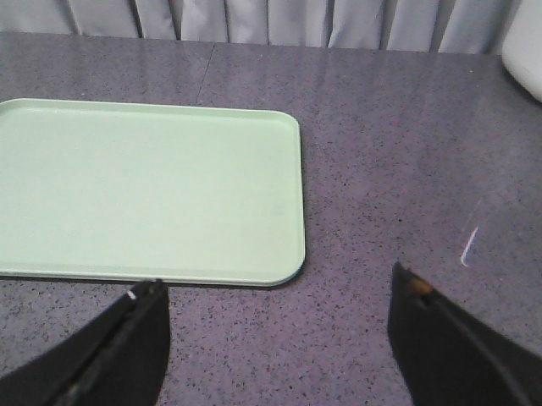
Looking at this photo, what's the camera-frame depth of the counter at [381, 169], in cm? 46.8
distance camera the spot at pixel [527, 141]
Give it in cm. 51.8
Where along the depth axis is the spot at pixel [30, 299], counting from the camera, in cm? 33.1
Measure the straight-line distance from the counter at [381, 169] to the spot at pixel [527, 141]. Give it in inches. 7.9
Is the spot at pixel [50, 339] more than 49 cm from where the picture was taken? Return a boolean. false
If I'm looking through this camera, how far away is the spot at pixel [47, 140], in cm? 47.9
